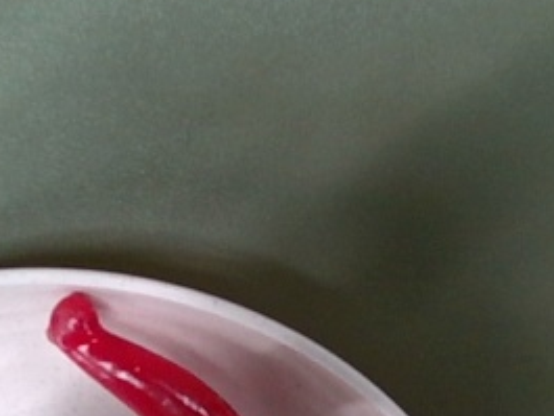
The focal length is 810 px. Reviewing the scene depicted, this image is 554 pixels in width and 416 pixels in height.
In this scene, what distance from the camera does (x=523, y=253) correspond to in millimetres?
186

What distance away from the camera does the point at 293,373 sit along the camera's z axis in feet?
0.561

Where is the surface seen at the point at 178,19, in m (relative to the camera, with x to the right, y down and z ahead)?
(-0.020, -0.039, 0.176)

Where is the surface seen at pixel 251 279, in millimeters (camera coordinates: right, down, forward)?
(-6, 17, 186)

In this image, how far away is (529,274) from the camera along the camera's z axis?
187mm

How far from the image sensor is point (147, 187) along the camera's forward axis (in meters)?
0.182

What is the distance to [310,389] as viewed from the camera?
17.5 centimetres

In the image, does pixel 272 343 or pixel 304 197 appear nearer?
pixel 272 343

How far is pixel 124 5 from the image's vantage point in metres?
0.176

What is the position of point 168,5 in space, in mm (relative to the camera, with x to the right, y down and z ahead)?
(-22, -41, 176)

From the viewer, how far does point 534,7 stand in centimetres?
17.6

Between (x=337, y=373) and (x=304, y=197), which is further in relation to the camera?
(x=304, y=197)

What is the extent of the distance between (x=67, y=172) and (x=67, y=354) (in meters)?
0.040

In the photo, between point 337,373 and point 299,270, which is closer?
point 337,373

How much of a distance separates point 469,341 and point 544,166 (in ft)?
0.145

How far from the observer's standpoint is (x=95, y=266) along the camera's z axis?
0.608 feet

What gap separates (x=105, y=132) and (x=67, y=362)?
0.173 feet

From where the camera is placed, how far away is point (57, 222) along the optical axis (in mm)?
183

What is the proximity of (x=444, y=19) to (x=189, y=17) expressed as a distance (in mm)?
54

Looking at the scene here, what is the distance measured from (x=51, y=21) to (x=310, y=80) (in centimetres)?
5.5
